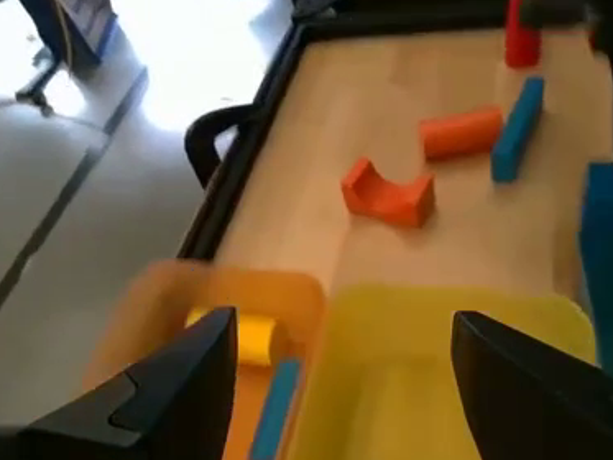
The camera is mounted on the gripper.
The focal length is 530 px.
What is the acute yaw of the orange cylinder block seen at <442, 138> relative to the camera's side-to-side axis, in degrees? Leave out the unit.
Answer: 2
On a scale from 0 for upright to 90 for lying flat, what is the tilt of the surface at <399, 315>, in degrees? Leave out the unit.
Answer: 8
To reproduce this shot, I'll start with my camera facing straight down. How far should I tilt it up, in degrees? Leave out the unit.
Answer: 42
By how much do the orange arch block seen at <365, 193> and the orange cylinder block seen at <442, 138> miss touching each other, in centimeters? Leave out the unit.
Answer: 3.7
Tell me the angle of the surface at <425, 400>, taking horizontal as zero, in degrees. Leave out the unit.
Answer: 1
